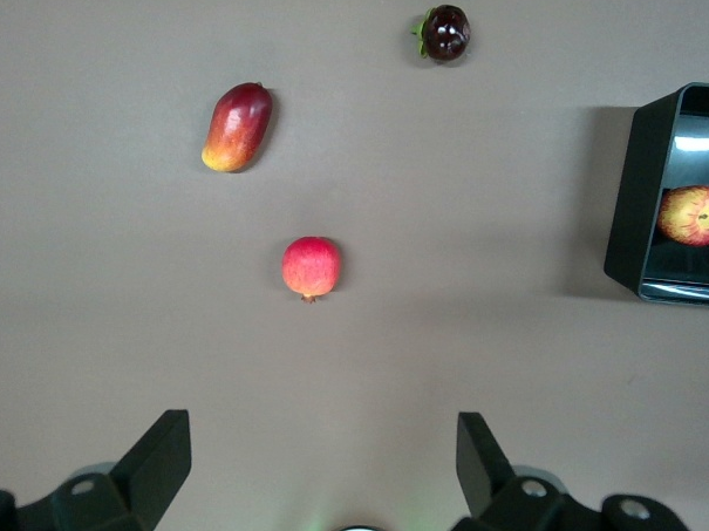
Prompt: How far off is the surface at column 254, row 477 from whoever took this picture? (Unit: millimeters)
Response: 710 millimeters

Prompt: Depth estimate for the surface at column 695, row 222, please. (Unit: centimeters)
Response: 53.8 centimeters

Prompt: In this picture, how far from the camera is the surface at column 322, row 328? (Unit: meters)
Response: 0.657 meters

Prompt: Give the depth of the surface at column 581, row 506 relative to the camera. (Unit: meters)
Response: 0.108 meters

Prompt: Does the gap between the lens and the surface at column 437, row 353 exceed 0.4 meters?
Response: yep

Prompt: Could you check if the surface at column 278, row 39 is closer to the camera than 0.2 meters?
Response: nope

